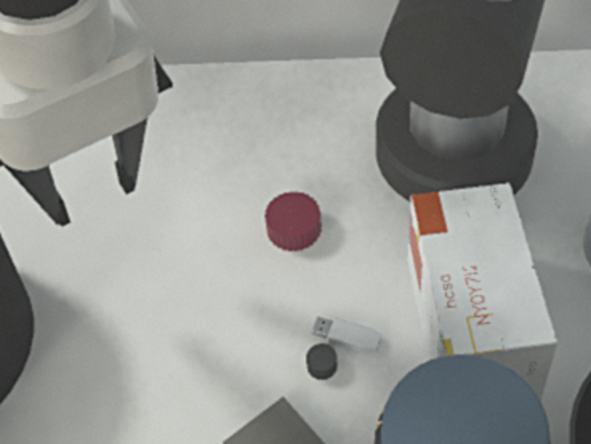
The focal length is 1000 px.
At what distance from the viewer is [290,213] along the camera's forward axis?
2.306 ft

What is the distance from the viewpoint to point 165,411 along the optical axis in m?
0.642

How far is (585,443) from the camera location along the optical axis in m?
0.582

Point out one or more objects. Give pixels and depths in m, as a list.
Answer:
- box (479, 281): 0.592 m
- plug (348, 334): 0.655 m

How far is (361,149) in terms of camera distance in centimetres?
75.8

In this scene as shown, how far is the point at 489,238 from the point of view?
2.002ft

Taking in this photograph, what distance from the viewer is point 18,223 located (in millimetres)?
737
